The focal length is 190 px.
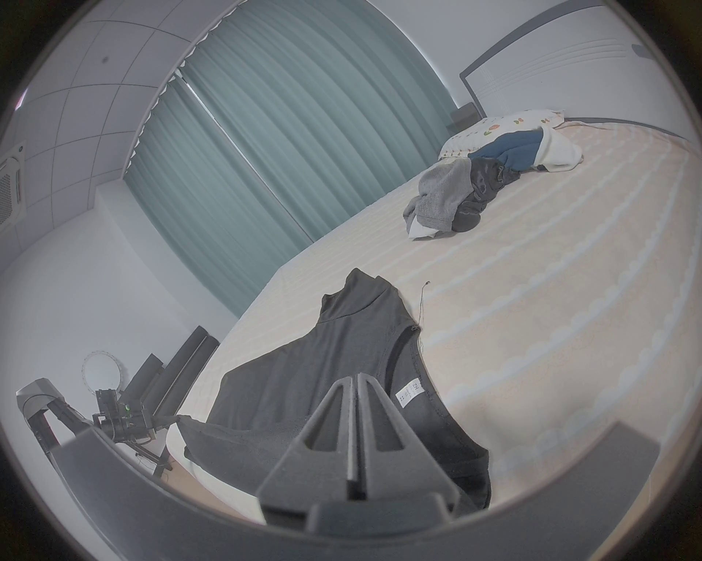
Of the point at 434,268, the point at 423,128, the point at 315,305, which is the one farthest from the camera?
the point at 423,128

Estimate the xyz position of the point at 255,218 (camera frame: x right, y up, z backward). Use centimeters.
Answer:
(-91.7, 60.0, -167.0)

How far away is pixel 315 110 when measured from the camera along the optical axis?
44.72 inches

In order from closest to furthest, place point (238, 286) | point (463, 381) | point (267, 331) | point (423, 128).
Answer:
point (463, 381) < point (267, 331) < point (423, 128) < point (238, 286)

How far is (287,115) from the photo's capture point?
1158 millimetres

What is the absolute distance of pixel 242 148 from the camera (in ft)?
4.283

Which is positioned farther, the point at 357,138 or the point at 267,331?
the point at 357,138

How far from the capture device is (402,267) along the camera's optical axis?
15.28 inches

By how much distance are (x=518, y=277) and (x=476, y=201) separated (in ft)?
0.824

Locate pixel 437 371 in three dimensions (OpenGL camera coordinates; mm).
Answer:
(96, -100, -185)

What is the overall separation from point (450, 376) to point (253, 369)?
46.2cm

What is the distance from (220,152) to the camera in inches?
51.83

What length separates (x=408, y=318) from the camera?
0.831 ft

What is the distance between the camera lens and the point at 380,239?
23.49 inches

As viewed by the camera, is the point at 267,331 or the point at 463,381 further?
the point at 267,331

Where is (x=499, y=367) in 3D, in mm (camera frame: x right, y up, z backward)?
(144, -83, -143)

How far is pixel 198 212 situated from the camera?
1630 millimetres

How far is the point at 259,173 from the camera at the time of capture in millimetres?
1433

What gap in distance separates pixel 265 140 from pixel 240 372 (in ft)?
5.552

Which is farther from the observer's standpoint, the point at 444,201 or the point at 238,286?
the point at 238,286

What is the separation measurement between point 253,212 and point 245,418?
1782 millimetres

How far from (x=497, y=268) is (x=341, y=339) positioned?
275mm

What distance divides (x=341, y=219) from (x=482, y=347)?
1.582 metres
